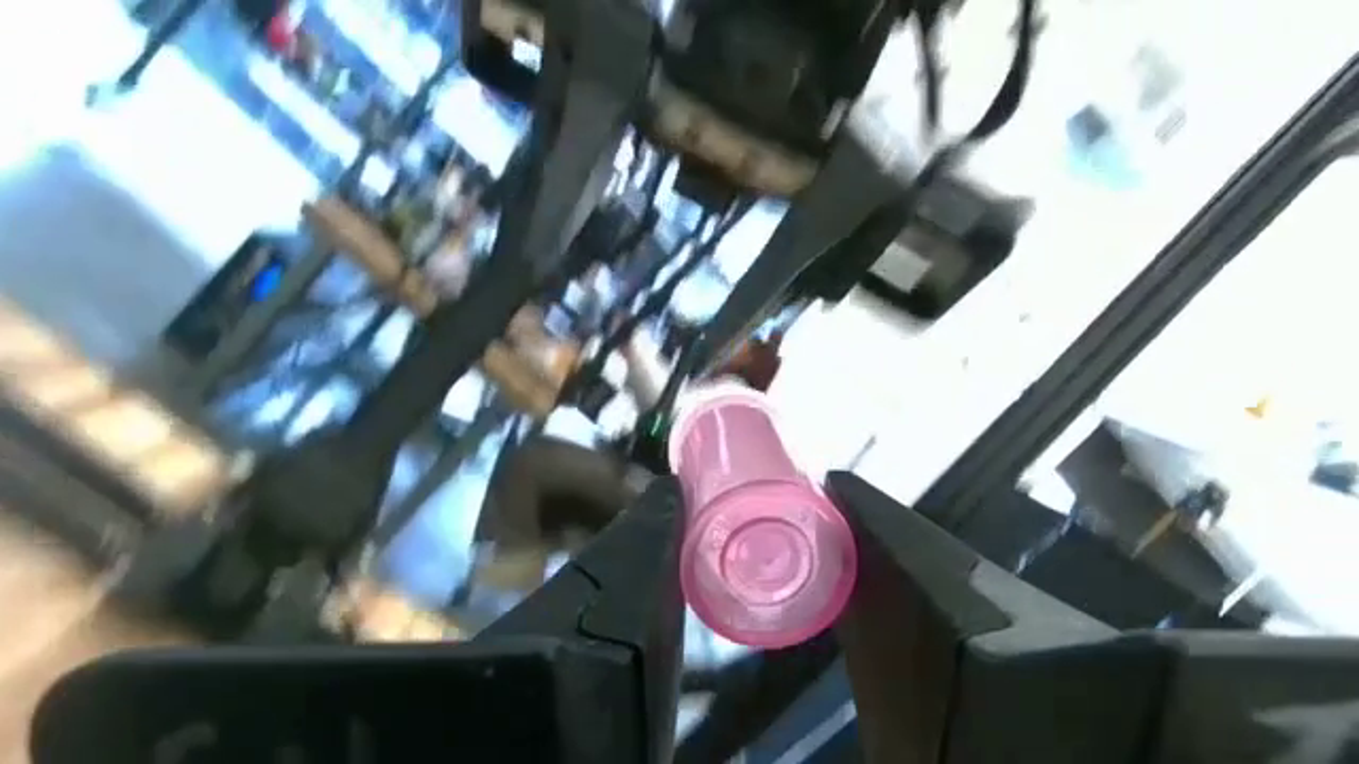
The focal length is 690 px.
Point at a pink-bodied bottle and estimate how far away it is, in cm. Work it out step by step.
Pixel: (767, 554)
Edge pixels: (688, 519), (834, 506)
Apparent size = √((834 − 688)² + (519 − 506)²) = 147 px
Real size ≈ 1.8 cm
Distance = focal length × real size / apparent size = 690 × 1.8 / 147 = 8.4 cm
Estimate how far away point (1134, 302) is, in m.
0.52
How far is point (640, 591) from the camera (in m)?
0.07
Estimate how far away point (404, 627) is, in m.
0.65
